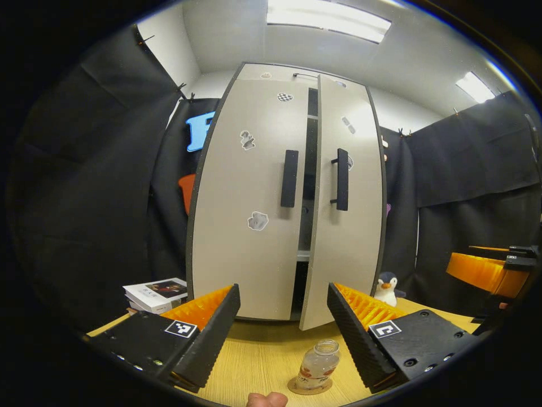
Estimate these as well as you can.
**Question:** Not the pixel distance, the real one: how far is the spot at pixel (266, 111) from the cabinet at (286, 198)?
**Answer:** 29.4 cm

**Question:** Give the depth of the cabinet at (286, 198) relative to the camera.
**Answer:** 41.4 cm

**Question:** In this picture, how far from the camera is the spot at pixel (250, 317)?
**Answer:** 39.2 cm

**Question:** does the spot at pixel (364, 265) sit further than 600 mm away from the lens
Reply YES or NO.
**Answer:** NO

